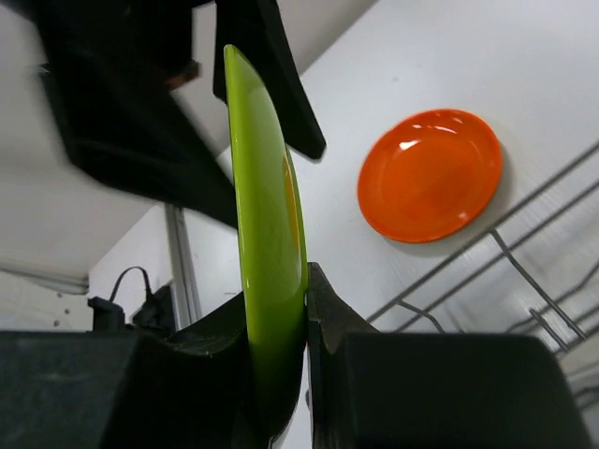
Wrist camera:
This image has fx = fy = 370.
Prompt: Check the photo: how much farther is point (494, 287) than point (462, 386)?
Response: Depth difference is 29.0 centimetres.

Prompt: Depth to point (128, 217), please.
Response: Estimated at 73.4 centimetres.

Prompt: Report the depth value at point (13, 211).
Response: Approximately 64.0 centimetres.

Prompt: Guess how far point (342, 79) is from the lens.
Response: I'd estimate 53.8 centimetres.

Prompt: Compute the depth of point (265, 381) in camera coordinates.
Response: 8.4 centimetres.

